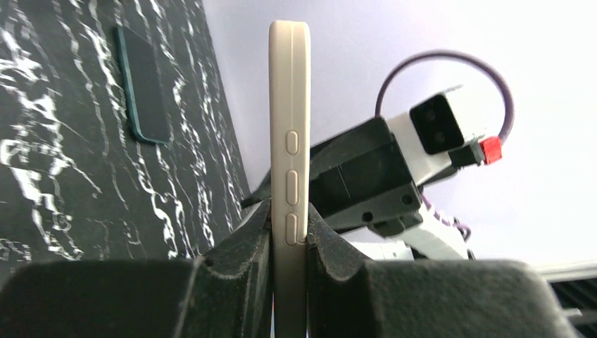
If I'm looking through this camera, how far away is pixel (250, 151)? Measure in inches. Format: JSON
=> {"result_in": 30.7}
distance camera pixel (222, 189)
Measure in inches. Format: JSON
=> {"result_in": 23.4}
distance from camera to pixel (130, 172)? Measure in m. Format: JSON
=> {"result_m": 0.344}
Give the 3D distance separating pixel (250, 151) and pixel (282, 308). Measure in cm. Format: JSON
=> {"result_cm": 68.8}
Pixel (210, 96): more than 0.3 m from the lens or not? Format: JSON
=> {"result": true}
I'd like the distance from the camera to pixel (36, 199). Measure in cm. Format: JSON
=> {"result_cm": 23.1}
